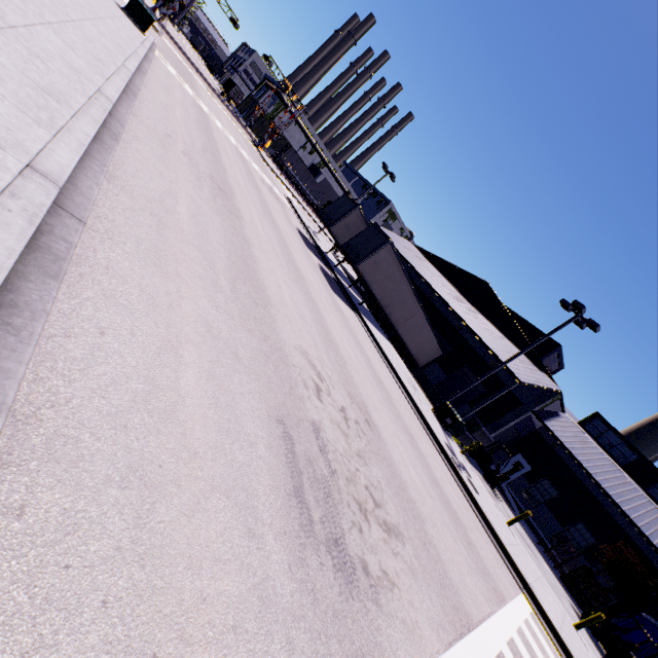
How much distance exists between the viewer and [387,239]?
20891 millimetres

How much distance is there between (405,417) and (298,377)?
7.93 meters

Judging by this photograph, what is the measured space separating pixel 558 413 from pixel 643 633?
46.1ft

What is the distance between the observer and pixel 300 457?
16.3 ft

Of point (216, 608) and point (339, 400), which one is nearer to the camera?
point (216, 608)

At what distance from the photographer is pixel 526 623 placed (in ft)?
30.0

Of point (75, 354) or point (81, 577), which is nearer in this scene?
point (81, 577)

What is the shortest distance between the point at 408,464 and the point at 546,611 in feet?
23.9

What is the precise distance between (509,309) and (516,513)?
16959 mm

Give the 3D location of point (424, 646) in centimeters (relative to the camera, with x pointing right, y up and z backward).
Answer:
(130, -435, -451)

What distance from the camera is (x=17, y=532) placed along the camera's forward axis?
6.32ft

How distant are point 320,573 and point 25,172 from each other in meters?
5.44

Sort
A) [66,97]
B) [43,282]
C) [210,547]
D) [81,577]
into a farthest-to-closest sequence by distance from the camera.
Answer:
[66,97] > [43,282] > [210,547] > [81,577]

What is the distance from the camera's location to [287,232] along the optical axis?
62.4ft

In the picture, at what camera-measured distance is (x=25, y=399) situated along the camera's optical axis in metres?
2.40

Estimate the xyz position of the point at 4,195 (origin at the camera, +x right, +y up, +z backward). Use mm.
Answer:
(-3008, 1235, -3051)

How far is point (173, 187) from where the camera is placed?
7895 millimetres

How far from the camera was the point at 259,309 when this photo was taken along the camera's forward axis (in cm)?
747

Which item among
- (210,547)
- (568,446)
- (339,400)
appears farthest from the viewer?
(568,446)

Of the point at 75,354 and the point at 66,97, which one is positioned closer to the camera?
the point at 75,354

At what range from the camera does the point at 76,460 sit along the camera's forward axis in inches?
95.4

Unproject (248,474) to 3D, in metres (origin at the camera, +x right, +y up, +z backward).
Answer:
(-0.93, -1.68, -3.81)

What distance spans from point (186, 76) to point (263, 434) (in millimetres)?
36029
